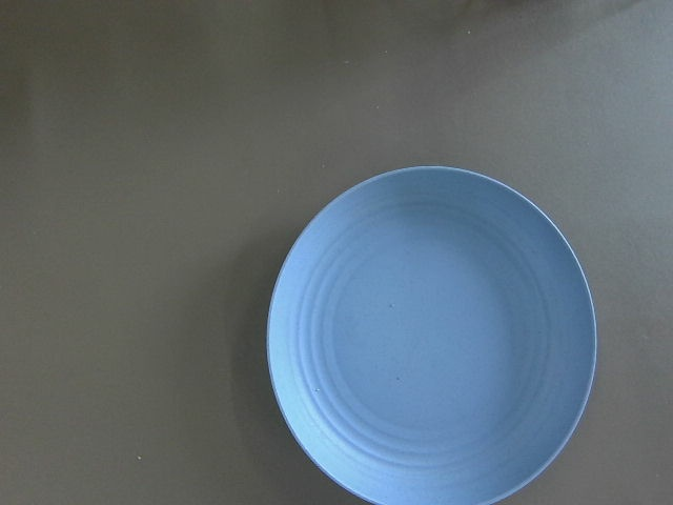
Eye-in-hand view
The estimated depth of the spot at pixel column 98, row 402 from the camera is 0.306 meters.
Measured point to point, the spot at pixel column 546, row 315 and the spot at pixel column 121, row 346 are 0.288 meters apart.
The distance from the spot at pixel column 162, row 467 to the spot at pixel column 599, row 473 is 0.308 meters.
